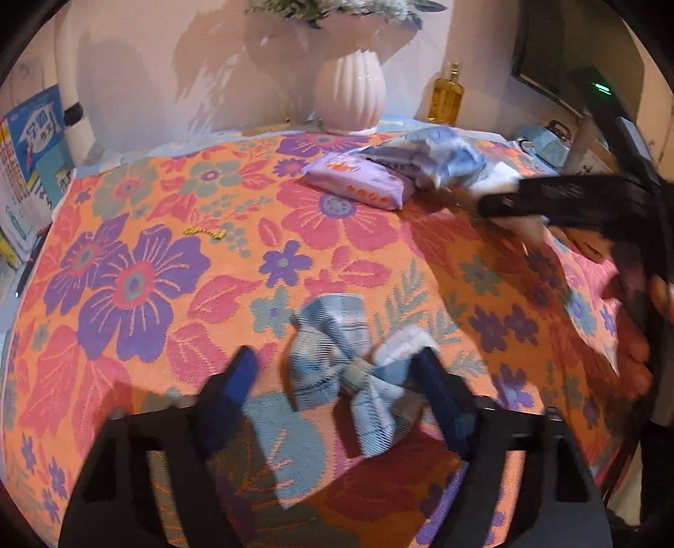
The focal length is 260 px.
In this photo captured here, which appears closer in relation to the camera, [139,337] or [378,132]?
[139,337]

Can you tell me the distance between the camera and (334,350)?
4.36 inches

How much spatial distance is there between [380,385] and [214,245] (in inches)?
5.43

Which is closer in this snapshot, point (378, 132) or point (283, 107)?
point (378, 132)

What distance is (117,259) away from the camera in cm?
15.1

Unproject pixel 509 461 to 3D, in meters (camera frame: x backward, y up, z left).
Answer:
(-0.084, -0.092, -0.089)

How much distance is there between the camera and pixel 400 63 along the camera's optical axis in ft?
1.02

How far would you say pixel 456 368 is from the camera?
11.9cm

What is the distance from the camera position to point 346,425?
10.2cm

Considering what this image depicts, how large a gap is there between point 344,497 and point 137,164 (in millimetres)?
383

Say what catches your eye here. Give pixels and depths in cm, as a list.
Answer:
- floral-cloth table (127,236): 16.7 cm
- blue plaid bow (337,371): 10.6 cm

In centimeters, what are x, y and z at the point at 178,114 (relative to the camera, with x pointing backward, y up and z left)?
(-28.6, 26.0, 24.3)

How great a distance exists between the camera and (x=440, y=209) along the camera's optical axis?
203 millimetres

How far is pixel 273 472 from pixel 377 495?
4.5cm

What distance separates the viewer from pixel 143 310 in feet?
0.42

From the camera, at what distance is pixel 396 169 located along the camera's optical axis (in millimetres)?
197

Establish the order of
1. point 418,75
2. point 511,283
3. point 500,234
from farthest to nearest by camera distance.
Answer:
point 418,75, point 500,234, point 511,283

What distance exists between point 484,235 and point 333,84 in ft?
0.77
